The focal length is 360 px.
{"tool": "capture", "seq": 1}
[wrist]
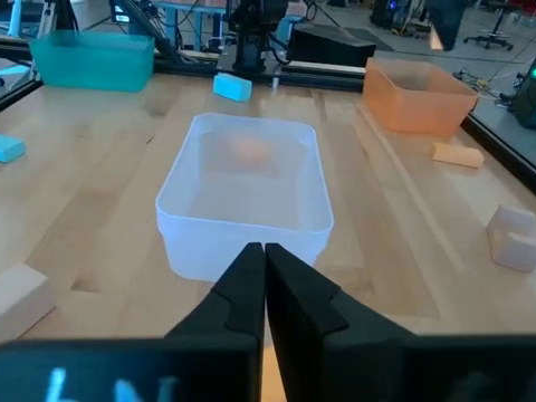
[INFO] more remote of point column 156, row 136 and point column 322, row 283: point column 156, row 136
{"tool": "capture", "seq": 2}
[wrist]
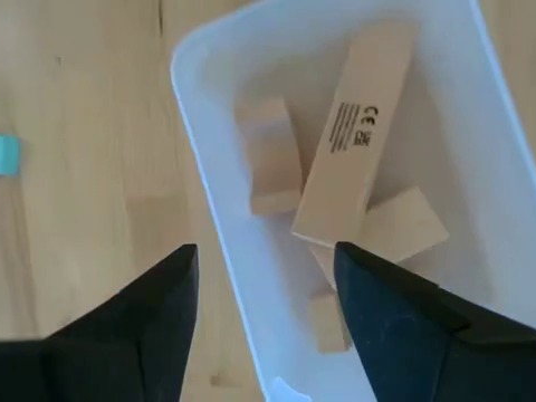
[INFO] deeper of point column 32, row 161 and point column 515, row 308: point column 32, row 161
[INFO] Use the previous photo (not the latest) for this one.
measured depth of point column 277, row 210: 372 mm
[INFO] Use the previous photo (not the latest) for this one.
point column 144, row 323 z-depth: 245 mm
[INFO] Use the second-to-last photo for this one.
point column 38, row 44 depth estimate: 544 mm
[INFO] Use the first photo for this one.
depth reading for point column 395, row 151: 528 mm
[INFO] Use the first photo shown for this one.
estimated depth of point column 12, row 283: 227 mm
